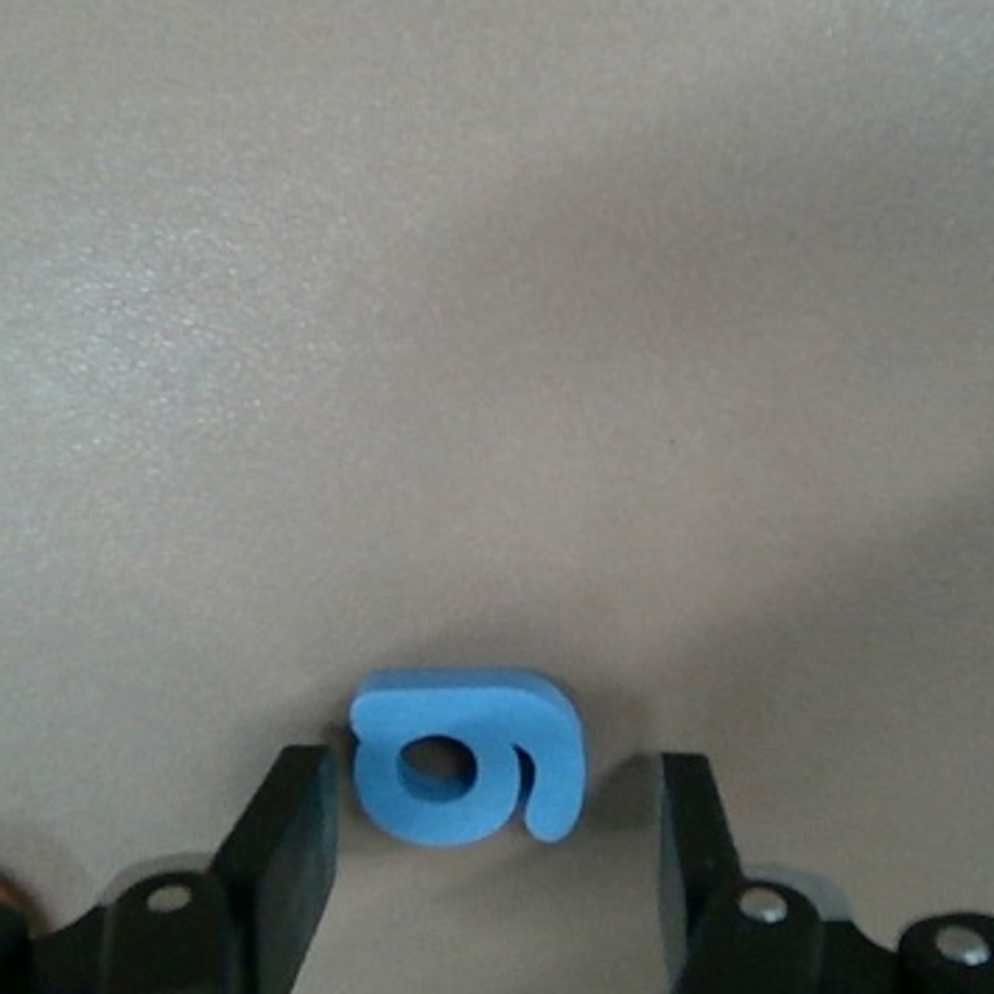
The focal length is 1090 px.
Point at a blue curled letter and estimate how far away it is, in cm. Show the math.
Position in the image: (505, 712)
Edge pixels: (354, 757), (583, 757)
Apparent size = 583 - 354 = 229 px
Real size ≈ 3.2 cm
Distance from the camera = focal length × real size / apparent size = 1090 × 3.2 / 229 = 15.2 cm
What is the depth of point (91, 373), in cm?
15.4
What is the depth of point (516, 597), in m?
0.157
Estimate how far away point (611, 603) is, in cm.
15.7
